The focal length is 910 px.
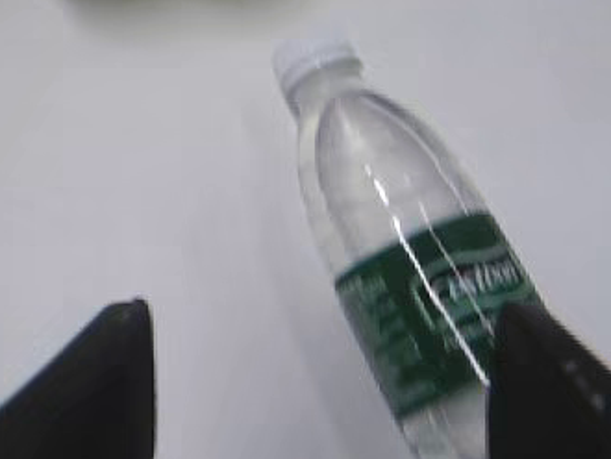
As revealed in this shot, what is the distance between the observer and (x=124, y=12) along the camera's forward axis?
38.4 cm

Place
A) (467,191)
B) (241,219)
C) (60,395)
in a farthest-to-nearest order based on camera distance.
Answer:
1. (241,219)
2. (467,191)
3. (60,395)

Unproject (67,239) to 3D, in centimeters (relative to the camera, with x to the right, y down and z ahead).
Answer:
(-9.2, 0.4, 35.3)

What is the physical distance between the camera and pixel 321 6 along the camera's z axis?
0.386 meters

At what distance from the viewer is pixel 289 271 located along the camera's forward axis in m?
0.351

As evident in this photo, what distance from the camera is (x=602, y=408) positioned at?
0.092m

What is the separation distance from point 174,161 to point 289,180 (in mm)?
47

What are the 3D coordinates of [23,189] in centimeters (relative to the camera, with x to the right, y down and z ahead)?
(-11.1, -1.6, 35.9)

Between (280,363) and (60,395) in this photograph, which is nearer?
(60,395)

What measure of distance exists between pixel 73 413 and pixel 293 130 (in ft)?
0.932

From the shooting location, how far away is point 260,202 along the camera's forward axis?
35.9 cm

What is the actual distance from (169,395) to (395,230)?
0.103m

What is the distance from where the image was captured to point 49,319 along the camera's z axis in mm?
344

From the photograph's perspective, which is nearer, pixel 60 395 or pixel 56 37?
pixel 60 395

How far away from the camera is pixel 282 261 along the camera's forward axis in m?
0.352

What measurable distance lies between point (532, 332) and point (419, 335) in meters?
0.191

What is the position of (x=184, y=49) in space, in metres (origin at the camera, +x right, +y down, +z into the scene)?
(-0.051, -0.076, 0.379)

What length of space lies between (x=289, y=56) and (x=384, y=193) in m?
0.069

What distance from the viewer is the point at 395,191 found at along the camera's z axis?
31.2cm

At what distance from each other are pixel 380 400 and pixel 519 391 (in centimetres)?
23.5

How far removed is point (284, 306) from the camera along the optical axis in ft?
1.139

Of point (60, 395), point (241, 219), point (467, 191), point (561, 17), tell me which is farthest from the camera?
point (561, 17)
